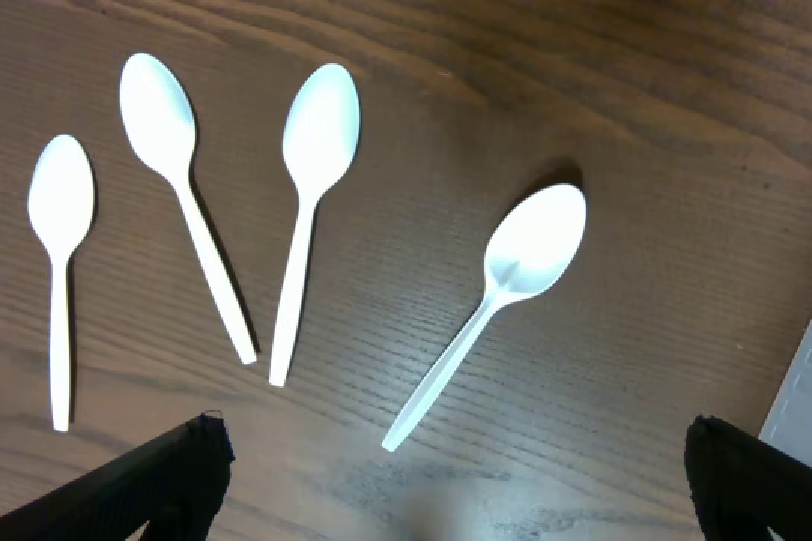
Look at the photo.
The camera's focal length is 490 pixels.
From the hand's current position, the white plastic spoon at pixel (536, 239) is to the right.
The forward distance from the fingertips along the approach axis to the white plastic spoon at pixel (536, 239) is 14.1 cm.
